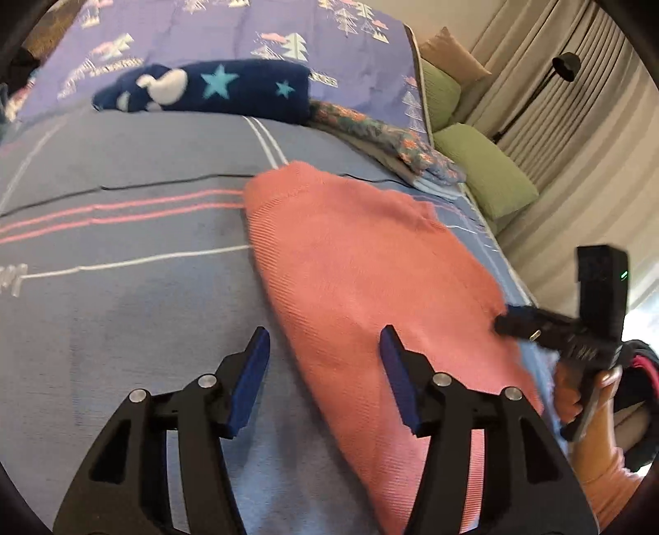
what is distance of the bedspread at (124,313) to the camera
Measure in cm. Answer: The depth is 10.0 centimeters.
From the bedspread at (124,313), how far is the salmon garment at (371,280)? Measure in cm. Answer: Somewhere around 14.3 centimeters.
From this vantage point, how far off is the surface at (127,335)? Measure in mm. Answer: Somewhere near 96 millimeters.
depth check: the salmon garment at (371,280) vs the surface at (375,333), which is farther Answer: The salmon garment at (371,280).
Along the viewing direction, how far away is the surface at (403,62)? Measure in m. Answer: The depth is 0.794 meters.
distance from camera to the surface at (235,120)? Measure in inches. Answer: Roughly 10.4 inches.
